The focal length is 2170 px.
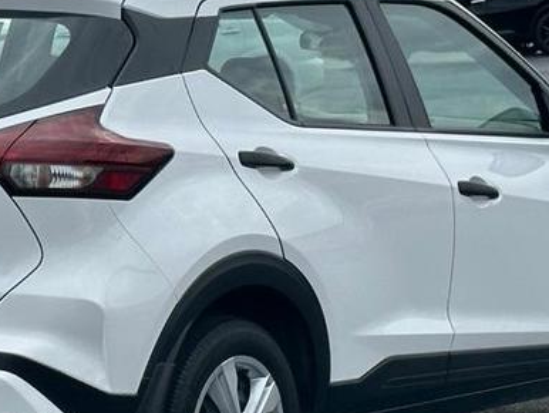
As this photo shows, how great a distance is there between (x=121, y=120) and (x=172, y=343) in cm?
60

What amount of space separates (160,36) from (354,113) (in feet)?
2.83

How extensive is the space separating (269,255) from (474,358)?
1.18m

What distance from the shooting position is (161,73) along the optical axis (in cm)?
587

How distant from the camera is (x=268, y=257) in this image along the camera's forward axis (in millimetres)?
5980

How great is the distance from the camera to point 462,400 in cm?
696

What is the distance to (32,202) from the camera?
5.54m

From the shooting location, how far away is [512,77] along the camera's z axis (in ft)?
24.2

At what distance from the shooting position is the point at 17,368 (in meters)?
5.44

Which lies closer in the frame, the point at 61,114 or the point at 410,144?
the point at 61,114

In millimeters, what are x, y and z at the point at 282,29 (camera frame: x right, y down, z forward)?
(23, -521, 6407)

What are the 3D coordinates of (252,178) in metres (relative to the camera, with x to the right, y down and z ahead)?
(-0.06, -0.08, 6.02)

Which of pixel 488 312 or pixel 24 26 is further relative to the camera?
pixel 488 312

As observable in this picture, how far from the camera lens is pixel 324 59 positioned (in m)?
6.54

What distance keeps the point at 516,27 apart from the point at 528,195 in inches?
1279

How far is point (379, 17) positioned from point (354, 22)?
112 mm

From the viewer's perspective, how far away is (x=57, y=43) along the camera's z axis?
579 centimetres

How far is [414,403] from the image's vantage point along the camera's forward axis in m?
6.71

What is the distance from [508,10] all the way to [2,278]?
111 feet

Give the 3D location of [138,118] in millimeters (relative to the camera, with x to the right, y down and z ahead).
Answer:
(-358, -231, 5722)
